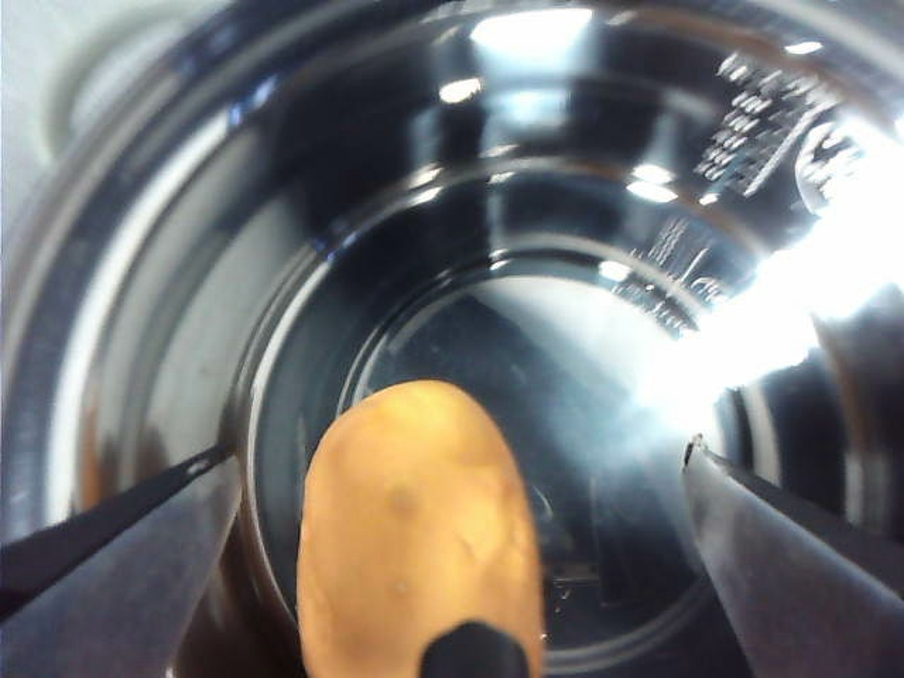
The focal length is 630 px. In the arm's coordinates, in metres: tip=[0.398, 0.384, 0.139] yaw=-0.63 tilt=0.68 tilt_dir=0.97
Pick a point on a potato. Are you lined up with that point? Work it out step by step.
Potato: pixel (417, 530)
Going straight down, the gripper lands at: (463, 465)
Gap right in the picture ≈ -0.009 m
Gap up in the picture ≈ -0.014 m
Picture right, in the arm's axes = (cos(yaw), sin(yaw)) = (cos(-0.63), sin(-0.63)) = (0.808, -0.589)
Picture up, in the arm's axes = (-sin(yaw), cos(yaw)) = (0.589, 0.808)
Move = gap right × picture right + gap up × picture up = -0.009 × (0.808, -0.589) + (-0.014) × (0.589, 0.808) = (-0.016, -0.006) m
New position = tip + move = (0.398, 0.384) + (-0.016, -0.006) = (0.382, 0.378) m
Distance to move = √((-0.016)² + (-0.006)²) = 0.017 m
Lined up (within 0.02 m)? 0.017 < 0.02, so yes
